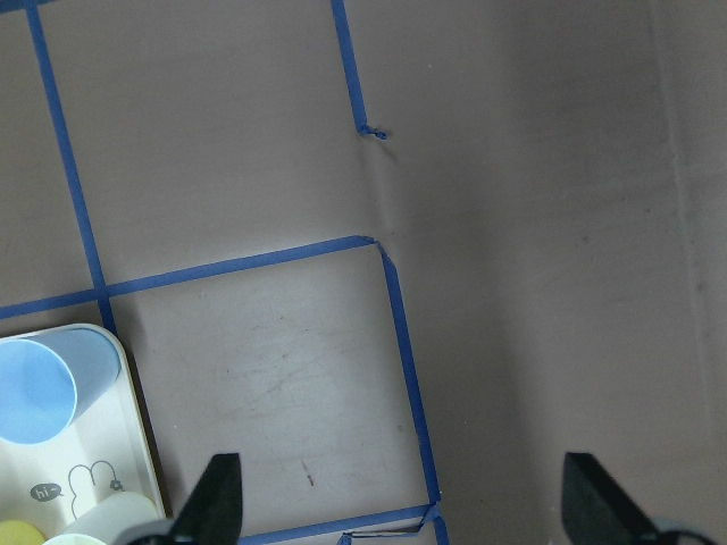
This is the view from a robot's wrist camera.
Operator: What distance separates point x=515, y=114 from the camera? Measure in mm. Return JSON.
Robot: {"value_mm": 416}
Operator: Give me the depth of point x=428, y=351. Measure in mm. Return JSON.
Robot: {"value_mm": 437}
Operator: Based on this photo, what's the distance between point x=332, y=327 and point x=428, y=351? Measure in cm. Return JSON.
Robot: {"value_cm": 8.2}
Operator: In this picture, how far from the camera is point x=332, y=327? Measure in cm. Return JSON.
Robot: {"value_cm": 43.7}
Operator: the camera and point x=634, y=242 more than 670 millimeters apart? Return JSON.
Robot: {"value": false}
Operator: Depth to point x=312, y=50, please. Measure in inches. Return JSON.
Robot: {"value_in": 16.3}
